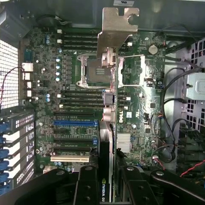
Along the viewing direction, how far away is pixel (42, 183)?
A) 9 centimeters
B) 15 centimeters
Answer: A) 9 centimeters
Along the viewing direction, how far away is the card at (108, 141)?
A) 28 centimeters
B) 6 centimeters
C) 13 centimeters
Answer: C) 13 centimeters
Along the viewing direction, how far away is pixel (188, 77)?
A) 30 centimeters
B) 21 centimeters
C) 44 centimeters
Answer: A) 30 centimeters
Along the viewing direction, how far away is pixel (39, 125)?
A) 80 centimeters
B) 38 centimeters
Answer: B) 38 centimeters
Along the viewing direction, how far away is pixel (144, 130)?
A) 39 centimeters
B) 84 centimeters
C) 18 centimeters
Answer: A) 39 centimeters
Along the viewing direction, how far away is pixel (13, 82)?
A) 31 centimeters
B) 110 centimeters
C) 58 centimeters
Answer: A) 31 centimeters
